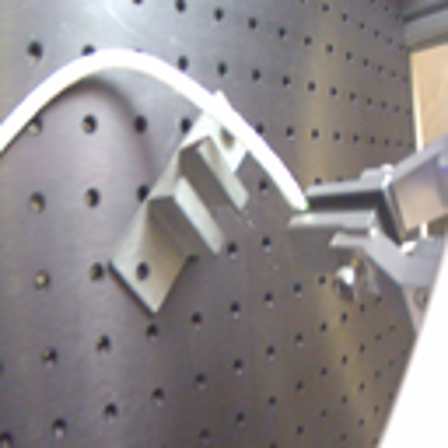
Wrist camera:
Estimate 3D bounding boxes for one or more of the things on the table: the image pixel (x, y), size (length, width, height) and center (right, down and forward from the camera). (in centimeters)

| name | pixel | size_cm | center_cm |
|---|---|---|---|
| gray metal bracket | [176, 222] | [8.0, 3.1, 2.9] | [-1.4, -0.8, 16.9] |

